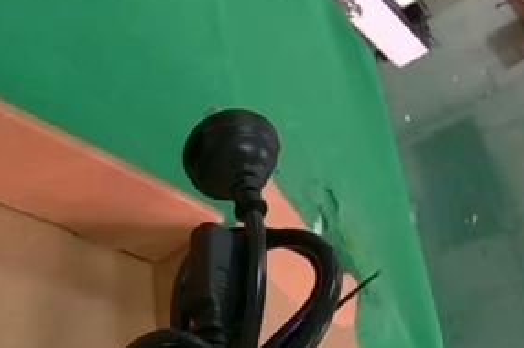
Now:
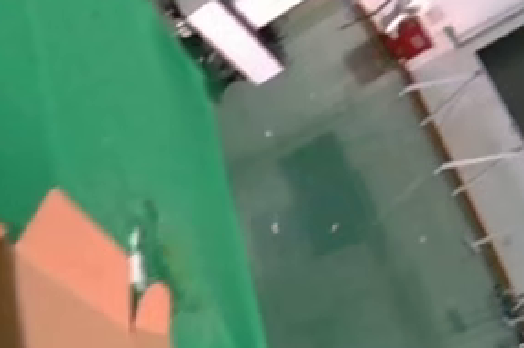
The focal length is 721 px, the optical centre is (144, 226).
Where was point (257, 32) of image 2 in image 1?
[402, 10]
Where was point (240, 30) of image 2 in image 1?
[386, 8]
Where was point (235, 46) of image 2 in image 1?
[379, 26]
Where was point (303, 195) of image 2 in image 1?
[440, 183]
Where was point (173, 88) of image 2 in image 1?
[347, 71]
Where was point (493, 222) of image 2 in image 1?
out of view
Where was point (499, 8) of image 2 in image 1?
out of view
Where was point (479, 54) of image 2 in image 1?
out of view
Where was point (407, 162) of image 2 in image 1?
out of view
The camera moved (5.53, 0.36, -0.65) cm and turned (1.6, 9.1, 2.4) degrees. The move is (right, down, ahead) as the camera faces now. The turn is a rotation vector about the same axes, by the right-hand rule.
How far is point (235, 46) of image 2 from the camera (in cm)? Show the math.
Match in image 1: (379, 26)
Lens distortion: small
Without the rotation = (379, 26) rotated by (-1.6, -9.1, -2.4) degrees = (249, 48)
Parallax in x = 249 - 235 = 14 px
Pixels from centre = 249 - 144 = 105 px
Depth = (focal length × move right - pixels from centre × move ahead) / parallax = (721 × 5.53 - 105 × (-0.65)) / 14 = (3987.13 - (-68.25)) / 14 = 4055.38 / 14 = 289.7 cm
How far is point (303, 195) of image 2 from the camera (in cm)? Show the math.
Match in image 1: (440, 183)
Lens distortion: small
Without the rotation = (440, 183) rotated by (-1.6, -9.1, -2.4) degrees = (312, 195)
Parallax in x = 312 - 303 = 9 px, too small to triangulate
Estimated depth ≈ 377.4 cm
